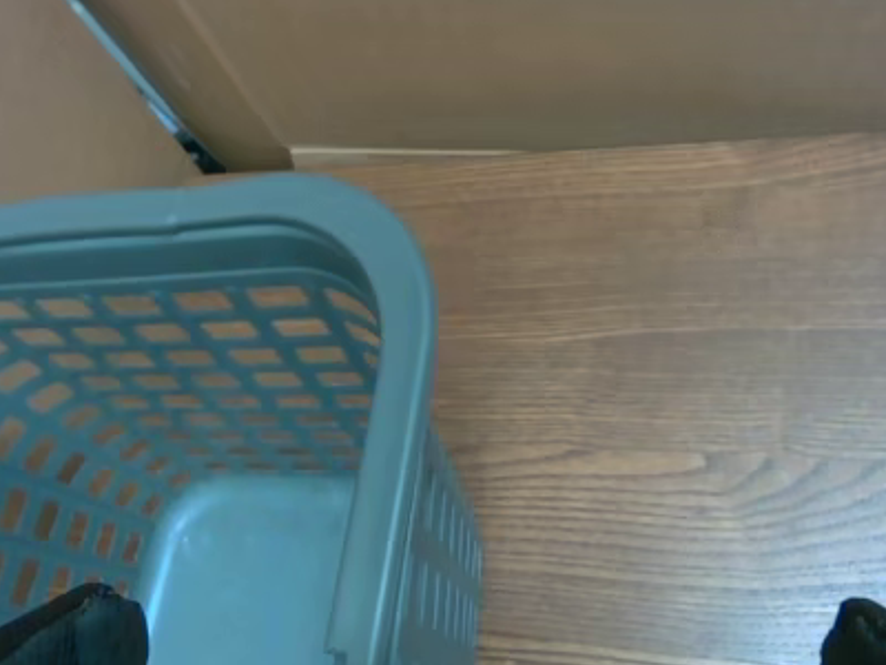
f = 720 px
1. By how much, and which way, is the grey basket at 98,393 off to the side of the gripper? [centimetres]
From here, 20.4 centimetres to the left.
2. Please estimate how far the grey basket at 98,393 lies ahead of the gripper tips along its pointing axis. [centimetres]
The grey basket at 98,393 is 27.1 centimetres ahead.
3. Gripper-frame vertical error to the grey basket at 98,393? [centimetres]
Shift 10.7 centimetres down.
